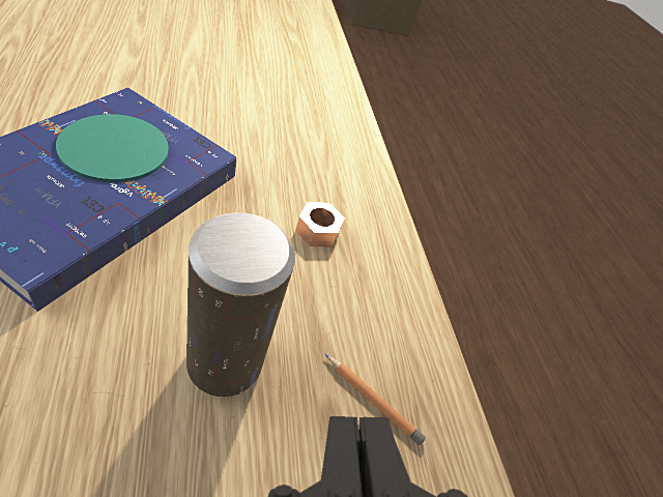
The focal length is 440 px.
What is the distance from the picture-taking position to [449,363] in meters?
0.36

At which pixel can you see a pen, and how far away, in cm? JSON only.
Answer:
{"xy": [377, 401], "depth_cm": 32.0}

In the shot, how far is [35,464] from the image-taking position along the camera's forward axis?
0.25 metres

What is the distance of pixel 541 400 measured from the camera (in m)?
1.27

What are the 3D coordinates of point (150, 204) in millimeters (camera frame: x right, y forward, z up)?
(-149, 360, 36)

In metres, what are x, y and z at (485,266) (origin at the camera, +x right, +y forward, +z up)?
(0.554, 1.573, -0.065)

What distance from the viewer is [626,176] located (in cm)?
229.4

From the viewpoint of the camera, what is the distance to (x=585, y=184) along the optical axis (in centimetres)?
213.1

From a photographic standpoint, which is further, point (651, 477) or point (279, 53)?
point (651, 477)

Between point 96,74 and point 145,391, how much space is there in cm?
38.2

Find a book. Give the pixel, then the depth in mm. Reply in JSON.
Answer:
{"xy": [86, 213], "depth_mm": 338}

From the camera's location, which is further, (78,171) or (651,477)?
(651,477)

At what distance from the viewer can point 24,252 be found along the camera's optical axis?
0.30 m

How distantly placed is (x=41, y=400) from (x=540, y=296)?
1573mm

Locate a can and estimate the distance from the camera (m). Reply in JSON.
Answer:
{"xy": [234, 299], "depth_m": 0.207}

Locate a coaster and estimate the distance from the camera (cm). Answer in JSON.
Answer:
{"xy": [112, 148], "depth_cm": 38.3}

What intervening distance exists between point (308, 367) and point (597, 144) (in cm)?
268.9

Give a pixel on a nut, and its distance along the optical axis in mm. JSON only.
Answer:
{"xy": [322, 217], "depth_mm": 426}

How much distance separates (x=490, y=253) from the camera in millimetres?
1627

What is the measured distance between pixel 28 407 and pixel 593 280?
1847 mm

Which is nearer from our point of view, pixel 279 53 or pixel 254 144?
pixel 254 144

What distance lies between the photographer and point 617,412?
1311 mm
